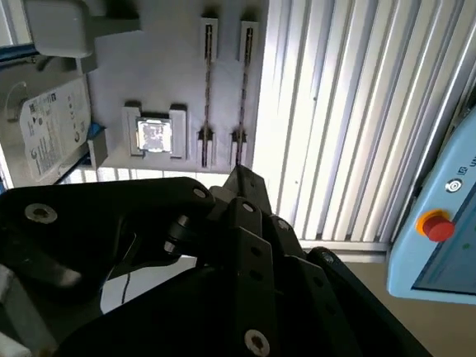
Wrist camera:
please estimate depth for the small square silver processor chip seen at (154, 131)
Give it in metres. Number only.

0.339

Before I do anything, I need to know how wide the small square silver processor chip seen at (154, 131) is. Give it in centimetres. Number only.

3.6

